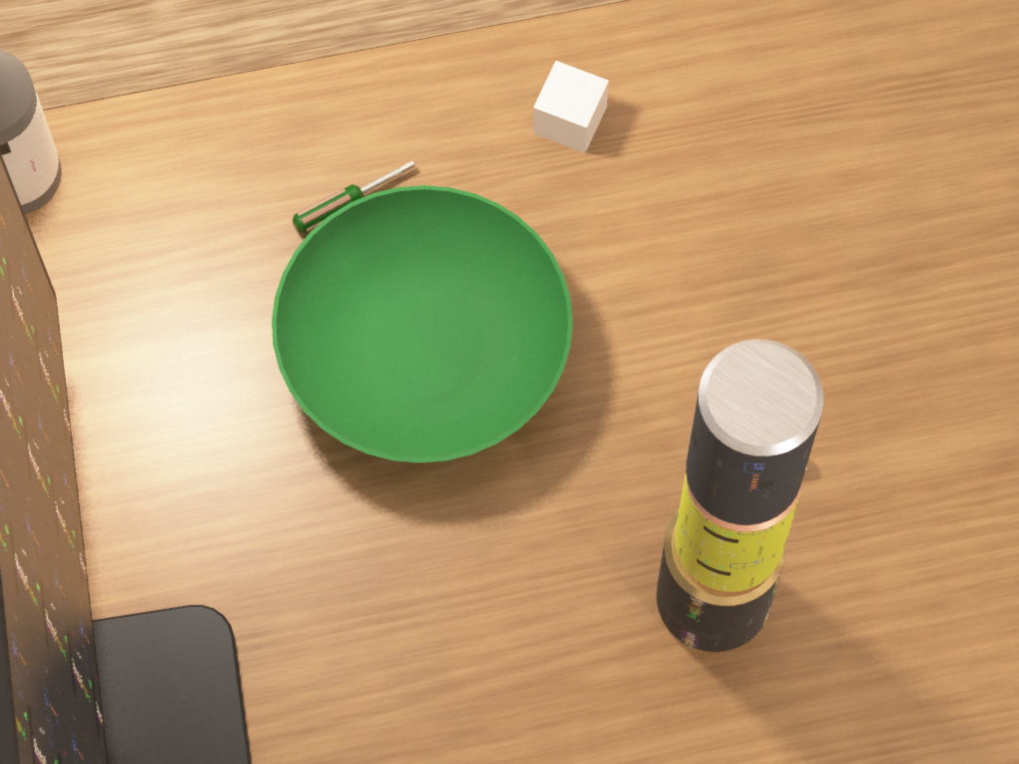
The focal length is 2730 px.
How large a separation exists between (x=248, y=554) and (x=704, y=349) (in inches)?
13.10

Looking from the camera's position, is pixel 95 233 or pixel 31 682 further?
pixel 95 233

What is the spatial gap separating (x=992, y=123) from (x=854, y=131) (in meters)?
0.10

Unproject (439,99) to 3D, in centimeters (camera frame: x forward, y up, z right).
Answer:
(189.7, 19.6, -4.9)

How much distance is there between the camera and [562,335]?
5.865 feet

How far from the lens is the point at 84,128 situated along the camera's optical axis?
189.0 centimetres

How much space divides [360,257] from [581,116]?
0.582 ft

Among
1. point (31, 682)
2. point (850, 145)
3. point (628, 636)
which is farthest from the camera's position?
point (850, 145)

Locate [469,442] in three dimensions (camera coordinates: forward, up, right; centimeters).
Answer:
(177.7, -3.9, -2.6)

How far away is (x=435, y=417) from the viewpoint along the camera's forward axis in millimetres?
1805

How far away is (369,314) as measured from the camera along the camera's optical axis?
1.83m

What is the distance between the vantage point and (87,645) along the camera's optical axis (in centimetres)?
162.3

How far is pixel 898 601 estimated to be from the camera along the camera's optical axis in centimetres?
176.3

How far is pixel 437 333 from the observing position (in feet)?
6.00

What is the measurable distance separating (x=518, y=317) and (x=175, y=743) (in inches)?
14.26

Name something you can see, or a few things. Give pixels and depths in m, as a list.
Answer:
- screwdriver (338, 201): 1.851 m
- bowl (422, 323): 1.831 m

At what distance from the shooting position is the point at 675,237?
1.86 metres

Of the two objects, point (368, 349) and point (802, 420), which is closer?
point (802, 420)
